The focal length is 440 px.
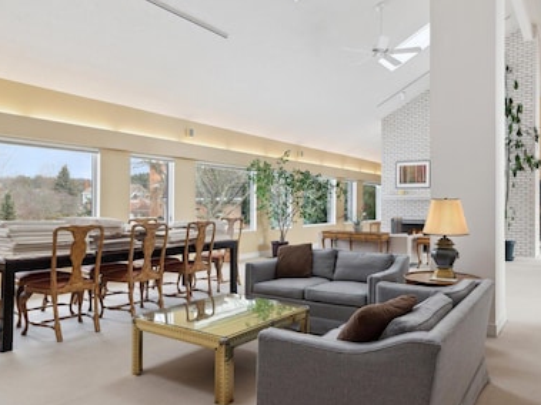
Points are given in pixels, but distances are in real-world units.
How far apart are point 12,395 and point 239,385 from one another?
1394 mm

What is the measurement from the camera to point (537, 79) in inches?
354

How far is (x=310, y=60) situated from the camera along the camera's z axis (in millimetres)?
7299

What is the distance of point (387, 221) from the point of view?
34.4 feet

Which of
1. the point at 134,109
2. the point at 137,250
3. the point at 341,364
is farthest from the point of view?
the point at 134,109

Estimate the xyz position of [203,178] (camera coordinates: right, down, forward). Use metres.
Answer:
(-1.29, -0.47, 9.02)

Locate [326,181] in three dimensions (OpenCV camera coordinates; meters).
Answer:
(1.50, -0.54, 11.32)

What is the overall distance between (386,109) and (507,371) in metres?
8.25

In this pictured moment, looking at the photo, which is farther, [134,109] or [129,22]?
[134,109]

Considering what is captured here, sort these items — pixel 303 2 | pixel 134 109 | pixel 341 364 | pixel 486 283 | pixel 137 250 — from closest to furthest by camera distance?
pixel 341 364, pixel 486 283, pixel 137 250, pixel 303 2, pixel 134 109

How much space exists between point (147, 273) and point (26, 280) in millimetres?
1085

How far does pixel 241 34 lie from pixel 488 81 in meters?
3.61

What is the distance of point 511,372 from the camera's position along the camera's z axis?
297cm

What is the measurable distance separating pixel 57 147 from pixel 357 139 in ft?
24.9

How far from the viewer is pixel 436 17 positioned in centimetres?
407

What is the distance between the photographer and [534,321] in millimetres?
4168

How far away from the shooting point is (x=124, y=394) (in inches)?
115

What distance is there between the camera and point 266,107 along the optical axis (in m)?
8.58

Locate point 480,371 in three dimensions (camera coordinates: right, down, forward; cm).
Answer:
(135, 109, 267)

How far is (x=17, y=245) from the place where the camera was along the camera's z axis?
4009 millimetres

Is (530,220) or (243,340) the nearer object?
(243,340)

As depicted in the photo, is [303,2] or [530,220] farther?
[530,220]

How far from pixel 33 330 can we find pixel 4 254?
0.90m
